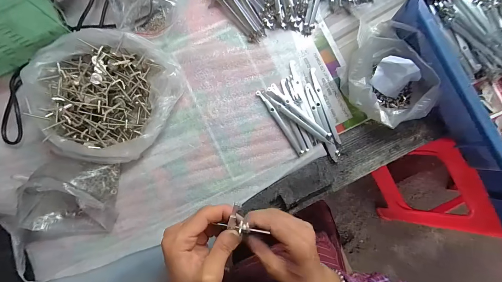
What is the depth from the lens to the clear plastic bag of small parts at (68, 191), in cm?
33.6
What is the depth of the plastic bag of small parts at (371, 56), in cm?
35.4
